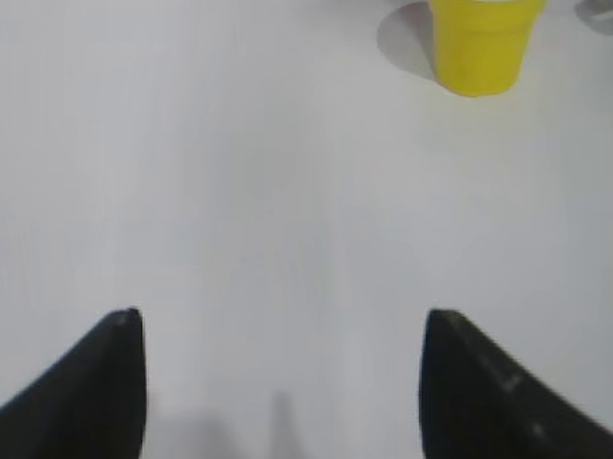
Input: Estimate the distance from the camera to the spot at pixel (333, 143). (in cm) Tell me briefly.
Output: Maybe 38.2 cm.
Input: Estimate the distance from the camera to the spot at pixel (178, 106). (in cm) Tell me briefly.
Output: Maybe 41.0 cm.
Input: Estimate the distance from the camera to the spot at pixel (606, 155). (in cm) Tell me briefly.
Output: Maybe 36.1 cm.
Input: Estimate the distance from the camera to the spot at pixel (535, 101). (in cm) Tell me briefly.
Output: Maybe 38.8 cm.
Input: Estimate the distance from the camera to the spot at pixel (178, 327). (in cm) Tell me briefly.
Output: Maybe 32.0 cm.
